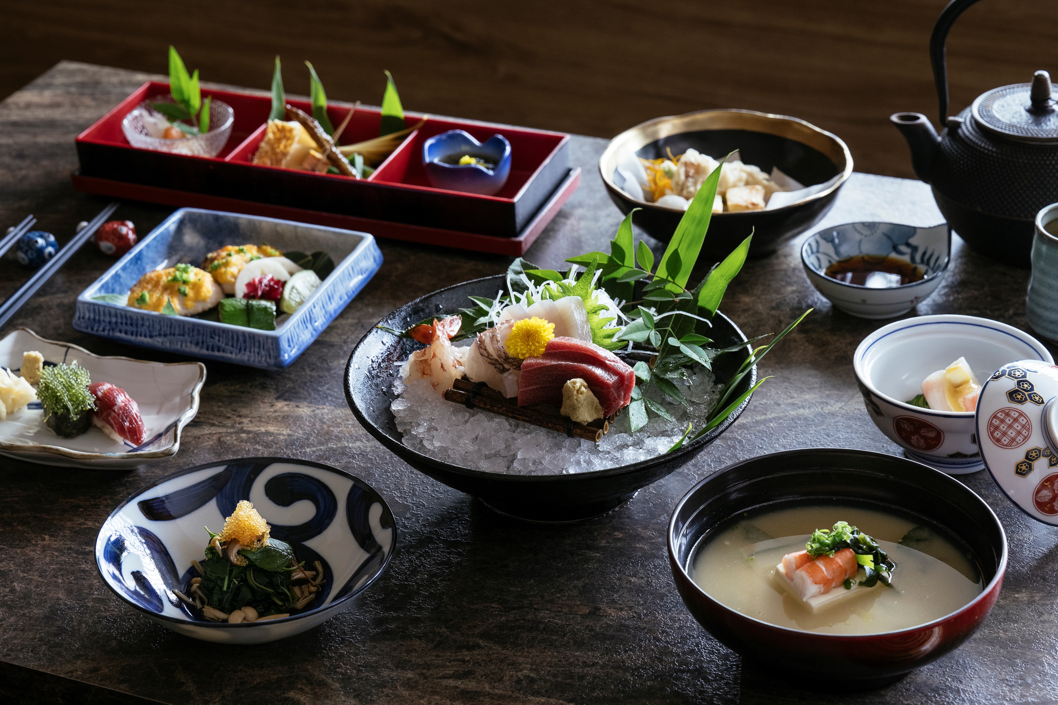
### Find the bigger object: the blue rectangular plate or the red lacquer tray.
The red lacquer tray.

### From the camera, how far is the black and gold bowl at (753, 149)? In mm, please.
958 millimetres.

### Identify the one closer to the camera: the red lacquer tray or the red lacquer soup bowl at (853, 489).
The red lacquer soup bowl.

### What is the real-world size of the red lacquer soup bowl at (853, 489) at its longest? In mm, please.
148 millimetres.

